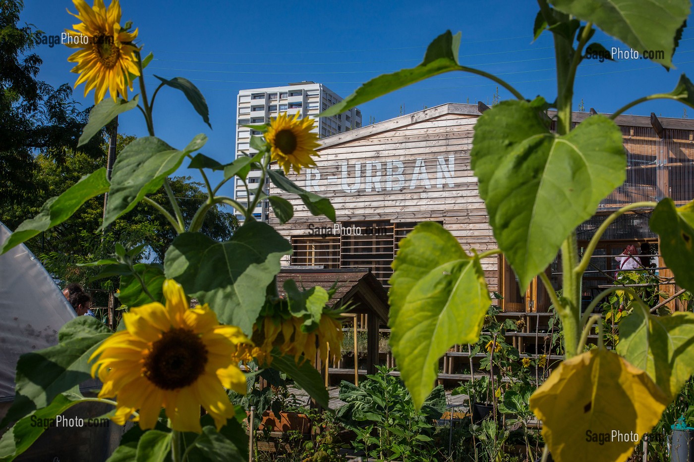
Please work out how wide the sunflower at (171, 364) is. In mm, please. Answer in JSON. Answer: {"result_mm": 214}
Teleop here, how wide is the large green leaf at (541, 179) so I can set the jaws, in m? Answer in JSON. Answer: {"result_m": 0.249}
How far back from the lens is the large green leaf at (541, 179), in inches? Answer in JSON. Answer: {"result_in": 47.2}
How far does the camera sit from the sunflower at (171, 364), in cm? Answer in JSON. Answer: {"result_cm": 124.3}
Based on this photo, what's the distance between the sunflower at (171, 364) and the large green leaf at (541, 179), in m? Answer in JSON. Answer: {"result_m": 0.582}
